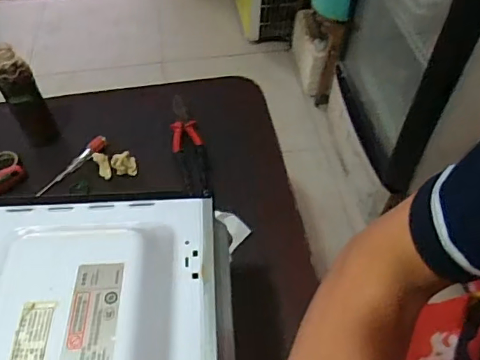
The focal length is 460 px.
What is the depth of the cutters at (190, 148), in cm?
86.8
